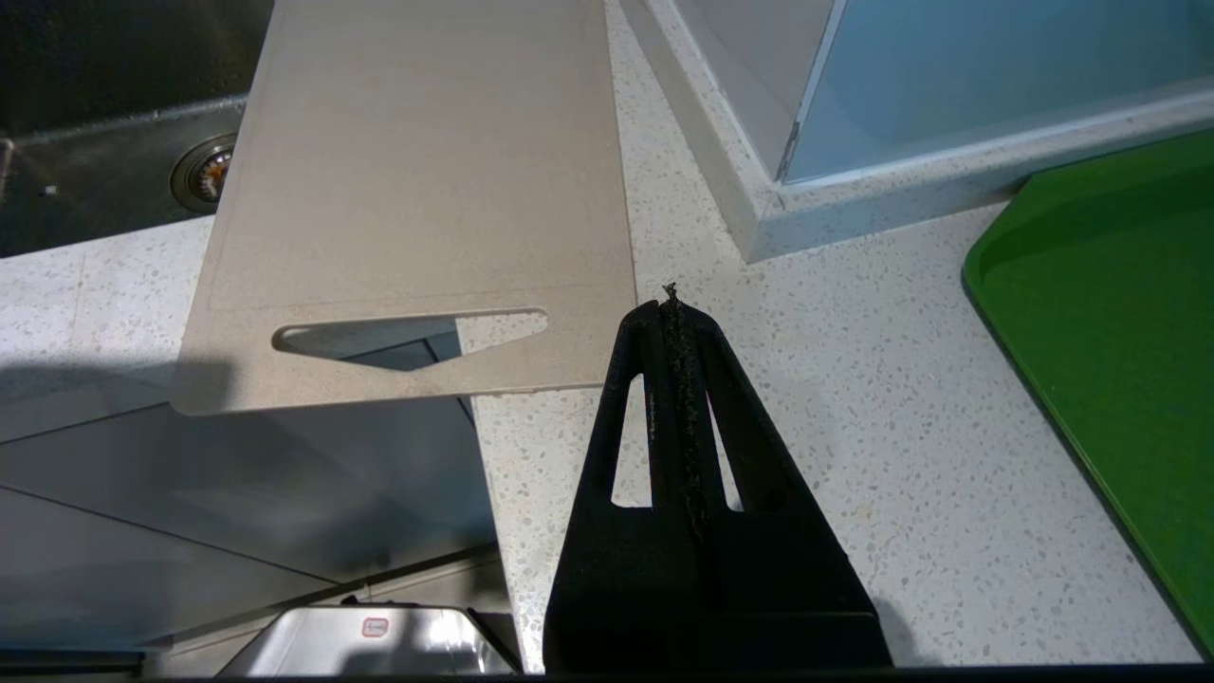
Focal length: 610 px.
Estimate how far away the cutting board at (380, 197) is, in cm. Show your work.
Physical size ≈ 25.1 cm
Edge pixels: (219, 209), (622, 180)
Size in the image = √((622 - 219)² + (209 - 180)²) = 404 px
Depth = focal length · physical size / size in the image = 610 · 25.1 / 404 = 37.9 cm
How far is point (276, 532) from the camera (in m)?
0.678
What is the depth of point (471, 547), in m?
1.036
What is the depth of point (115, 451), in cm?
41.6
